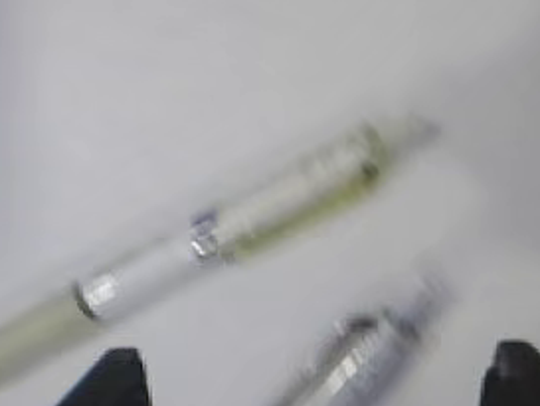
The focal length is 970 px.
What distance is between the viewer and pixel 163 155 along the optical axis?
0.26 meters

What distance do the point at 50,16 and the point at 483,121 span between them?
125 millimetres

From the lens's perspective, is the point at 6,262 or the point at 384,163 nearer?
the point at 384,163

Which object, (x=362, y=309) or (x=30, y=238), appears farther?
(x=30, y=238)

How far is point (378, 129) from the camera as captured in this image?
0.24m

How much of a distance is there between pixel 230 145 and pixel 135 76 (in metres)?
0.03

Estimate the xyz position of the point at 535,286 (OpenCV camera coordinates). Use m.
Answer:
(0.063, 0.020, 0.228)

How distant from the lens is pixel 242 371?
24.6 cm

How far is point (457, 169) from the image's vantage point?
0.777ft

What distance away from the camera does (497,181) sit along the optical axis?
0.23 metres

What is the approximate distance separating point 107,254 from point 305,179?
2.33 inches

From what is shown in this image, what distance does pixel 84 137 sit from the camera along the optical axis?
0.27 meters

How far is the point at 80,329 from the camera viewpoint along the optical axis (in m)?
0.25

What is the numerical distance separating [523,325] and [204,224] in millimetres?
81

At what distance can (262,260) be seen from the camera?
0.25 metres

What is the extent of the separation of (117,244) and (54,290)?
0.02 metres

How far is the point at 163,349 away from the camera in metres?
0.25

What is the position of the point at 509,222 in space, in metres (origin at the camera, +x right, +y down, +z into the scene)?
(0.058, 0.005, 0.232)

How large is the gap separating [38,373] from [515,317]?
12.5 centimetres

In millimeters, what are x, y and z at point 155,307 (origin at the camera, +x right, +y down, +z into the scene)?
(-30, 27, 255)

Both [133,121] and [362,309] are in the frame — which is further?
[133,121]
